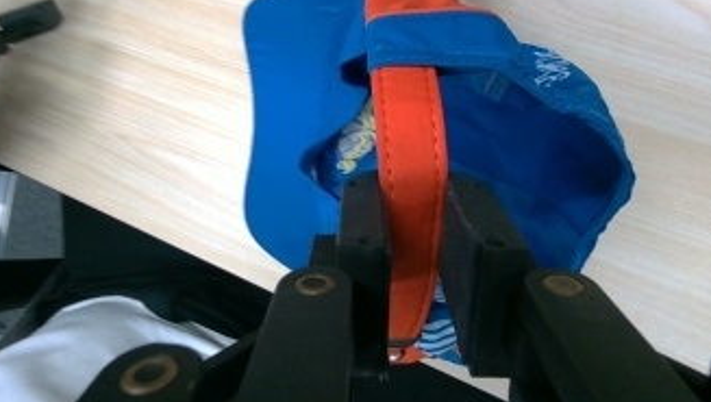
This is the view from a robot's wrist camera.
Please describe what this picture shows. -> A black gripper is holding the orange strap of a blue cap above a light wood-grain surface.
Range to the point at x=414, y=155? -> ~10.8 centimetres.
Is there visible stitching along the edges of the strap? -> Yes, stitching is visible along the edges of the strap.
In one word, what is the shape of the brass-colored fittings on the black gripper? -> Round
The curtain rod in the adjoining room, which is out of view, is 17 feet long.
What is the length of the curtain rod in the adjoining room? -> 17 feet
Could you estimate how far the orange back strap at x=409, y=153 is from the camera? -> ~10.9 centimetres.
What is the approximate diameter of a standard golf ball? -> A standard golf ball is approximately 43 millimeters in diameter.
